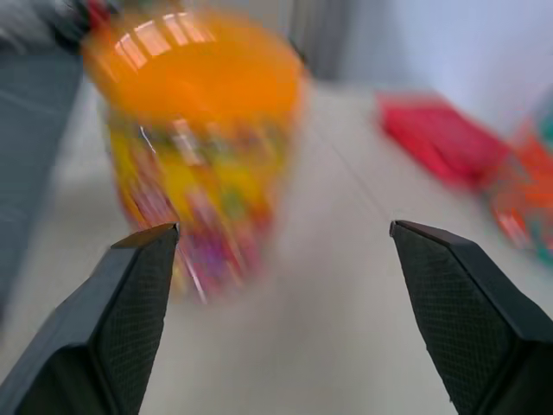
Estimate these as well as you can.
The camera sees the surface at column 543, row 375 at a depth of 5 cm.
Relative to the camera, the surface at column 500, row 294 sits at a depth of 6 cm.
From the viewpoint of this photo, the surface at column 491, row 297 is 6 cm away.
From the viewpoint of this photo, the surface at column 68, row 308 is 6 cm away.
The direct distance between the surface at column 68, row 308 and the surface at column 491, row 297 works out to 8 cm.
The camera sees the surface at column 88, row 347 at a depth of 5 cm.
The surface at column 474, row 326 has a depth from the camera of 6 cm.
